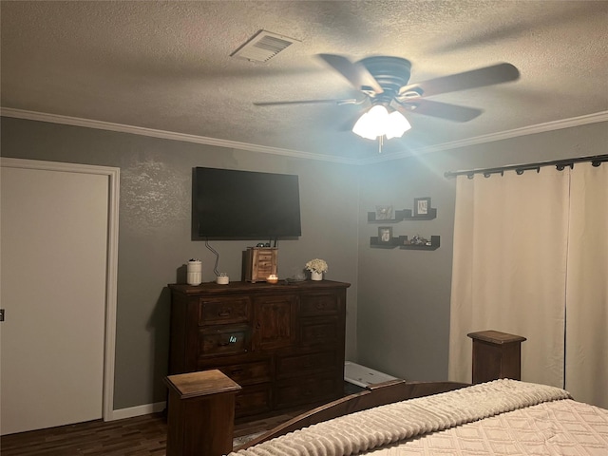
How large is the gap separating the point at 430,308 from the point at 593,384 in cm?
144

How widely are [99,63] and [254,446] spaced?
1.97m

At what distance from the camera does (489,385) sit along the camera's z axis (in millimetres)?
1978

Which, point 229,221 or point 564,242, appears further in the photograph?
point 229,221

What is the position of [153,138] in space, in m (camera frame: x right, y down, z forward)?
(-1.25, -0.75, 3.91)

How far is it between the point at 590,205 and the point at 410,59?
1822mm

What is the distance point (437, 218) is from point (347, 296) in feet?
4.61

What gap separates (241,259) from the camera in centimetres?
435

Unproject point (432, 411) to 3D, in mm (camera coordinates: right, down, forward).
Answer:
(448, 639, 1635)

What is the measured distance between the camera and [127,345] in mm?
3838

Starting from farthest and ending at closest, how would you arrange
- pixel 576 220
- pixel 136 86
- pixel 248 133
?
pixel 248 133
pixel 576 220
pixel 136 86

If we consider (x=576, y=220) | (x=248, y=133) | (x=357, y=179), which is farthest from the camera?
(x=357, y=179)

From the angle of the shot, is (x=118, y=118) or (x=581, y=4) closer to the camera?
(x=581, y=4)

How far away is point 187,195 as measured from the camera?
4.08m

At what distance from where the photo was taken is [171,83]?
2.63 metres

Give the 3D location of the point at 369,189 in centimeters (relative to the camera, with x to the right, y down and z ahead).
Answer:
(69, -41, 502)

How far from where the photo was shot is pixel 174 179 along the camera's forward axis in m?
4.01

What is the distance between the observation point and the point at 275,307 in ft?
13.1

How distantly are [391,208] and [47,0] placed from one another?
11.6 ft

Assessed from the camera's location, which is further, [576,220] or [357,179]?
[357,179]

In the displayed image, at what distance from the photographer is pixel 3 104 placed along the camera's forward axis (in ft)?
10.5

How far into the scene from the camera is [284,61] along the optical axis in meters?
2.25

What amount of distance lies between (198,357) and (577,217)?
2.91 metres
